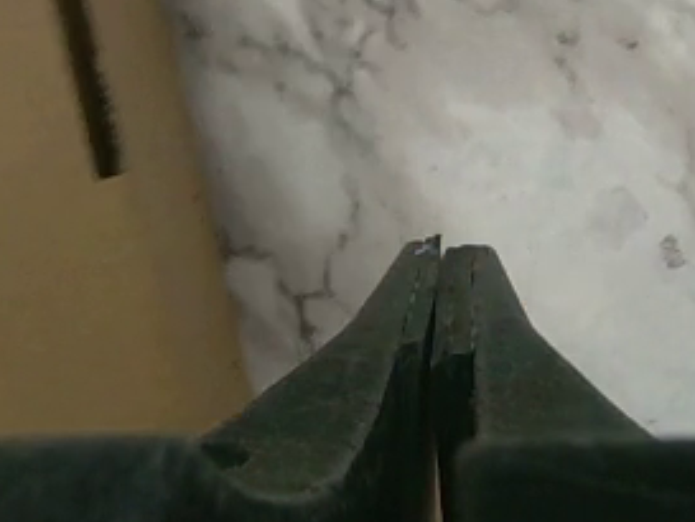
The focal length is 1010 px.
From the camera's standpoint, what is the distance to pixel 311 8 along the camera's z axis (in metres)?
0.214

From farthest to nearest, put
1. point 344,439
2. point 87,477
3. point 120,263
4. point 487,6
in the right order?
point 487,6 → point 120,263 → point 344,439 → point 87,477

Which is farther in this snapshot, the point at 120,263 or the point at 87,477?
the point at 120,263

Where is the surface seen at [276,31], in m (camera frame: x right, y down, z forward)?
(-0.015, -0.049, 0.215)

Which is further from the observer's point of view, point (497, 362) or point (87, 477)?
point (497, 362)

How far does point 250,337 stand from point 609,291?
7.9 centimetres

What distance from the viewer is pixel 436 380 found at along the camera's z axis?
3.74 inches

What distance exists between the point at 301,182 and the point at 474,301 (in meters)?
0.107

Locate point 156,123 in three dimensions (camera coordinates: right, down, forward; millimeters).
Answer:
(-35, -26, 191)

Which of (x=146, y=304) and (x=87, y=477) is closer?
(x=87, y=477)

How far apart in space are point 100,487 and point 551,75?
0.632ft

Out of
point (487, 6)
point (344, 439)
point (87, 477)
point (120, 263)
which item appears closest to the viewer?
point (87, 477)

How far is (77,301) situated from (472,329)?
87 millimetres

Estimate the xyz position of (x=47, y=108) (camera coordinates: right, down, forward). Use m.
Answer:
(-0.048, -0.025, 0.167)

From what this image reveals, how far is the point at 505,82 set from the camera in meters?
0.215

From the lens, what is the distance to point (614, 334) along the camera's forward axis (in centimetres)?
22.1

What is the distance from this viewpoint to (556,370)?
9.5cm

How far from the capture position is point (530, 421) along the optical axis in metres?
0.082

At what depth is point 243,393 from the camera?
21.7cm

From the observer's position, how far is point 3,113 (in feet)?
0.549

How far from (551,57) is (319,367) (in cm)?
13.6

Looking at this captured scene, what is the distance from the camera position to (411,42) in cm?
21.5
